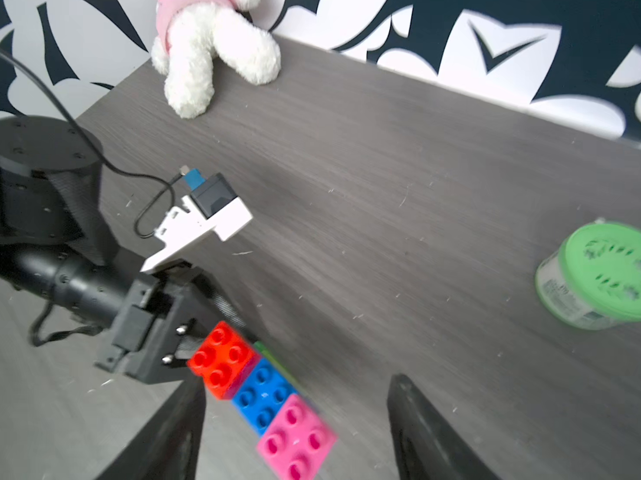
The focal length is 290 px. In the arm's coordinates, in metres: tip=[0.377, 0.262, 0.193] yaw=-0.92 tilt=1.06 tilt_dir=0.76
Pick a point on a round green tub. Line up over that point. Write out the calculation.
Round green tub: at (615, 270)
Where the gripper would land: (346, 412)
Offset right in the image ≈ 0.203 m
Offset up in the image ≈ 0.082 m
Image right, in the arm's axes = (cos(yaw), sin(yaw)) = (cos(-0.92), sin(-0.92)) = (0.606, -0.796)
Image up, in the arm's axes = (-sin(yaw), cos(yaw)) = (0.796, 0.606)
Move = offset right × image right + offset up × image up = 0.203 × (0.606, -0.796) + 0.082 × (0.796, 0.606) = (0.188, -0.112) m
Goal = tip + move = (0.377, 0.262) + (0.188, -0.112) = (0.565, 0.150) m
Distance to move = √(0.188² + (-0.112)²) = 0.219 m
Lined up before moving (within 0.02 m)? 0.219 ≥ 0.02, so no
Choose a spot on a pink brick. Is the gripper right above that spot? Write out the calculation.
Pink brick: at (296, 437)
Where the gripper would land: (346, 412)
Offset right in the image ≈ -0.020 m
Offset up in the image ≈ -0.015 m
Image right, in the arm's axes = (cos(yaw), sin(yaw)) = (cos(-0.92), sin(-0.92)) = (0.606, -0.796)
Image up, in the arm's axes = (-sin(yaw), cos(yaw)) = (0.796, 0.606)
Move = offset right × image right + offset up × image up = -0.020 × (0.606, -0.796) + (-0.015) × (0.796, 0.606) = (-0.024, 0.007) m
Goal = tip + move = (0.377, 0.262) + (-0.024, 0.007) = (0.353, 0.269) m
Distance to move = √((-0.024)² + 0.007²) = 0.025 m
Lined up (within 0.02 m)? 0.025 ≥ 0.02, so no
